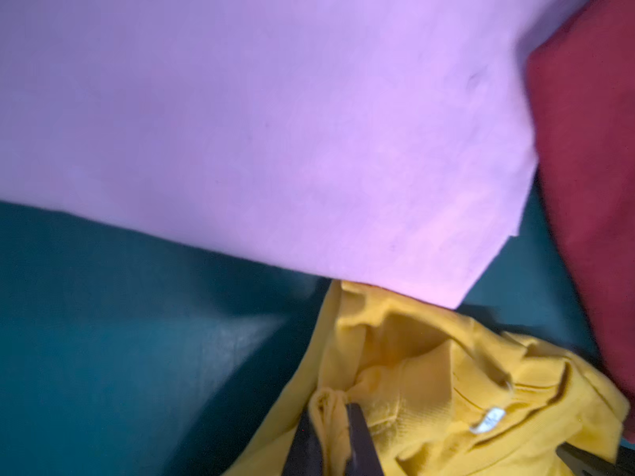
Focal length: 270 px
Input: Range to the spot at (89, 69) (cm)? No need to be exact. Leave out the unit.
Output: 8
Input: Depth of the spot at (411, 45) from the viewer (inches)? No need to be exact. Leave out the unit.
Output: 4
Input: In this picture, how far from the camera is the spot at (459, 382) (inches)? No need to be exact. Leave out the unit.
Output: 5
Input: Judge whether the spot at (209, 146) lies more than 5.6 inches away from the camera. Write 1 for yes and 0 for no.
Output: 0
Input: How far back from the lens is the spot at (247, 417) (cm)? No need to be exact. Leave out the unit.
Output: 13
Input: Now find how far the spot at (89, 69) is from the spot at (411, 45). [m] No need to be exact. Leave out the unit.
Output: 0.10
